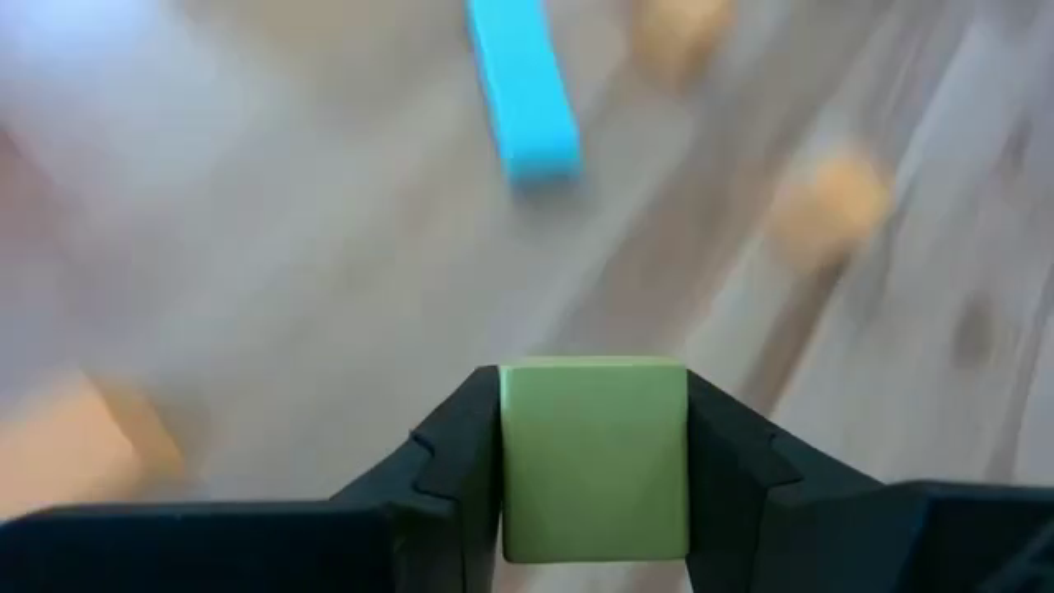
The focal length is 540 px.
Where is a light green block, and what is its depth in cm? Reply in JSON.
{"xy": [595, 410], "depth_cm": 8.4}
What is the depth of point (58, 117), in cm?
18.4
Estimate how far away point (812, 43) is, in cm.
27.4
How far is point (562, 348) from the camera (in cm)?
19.6
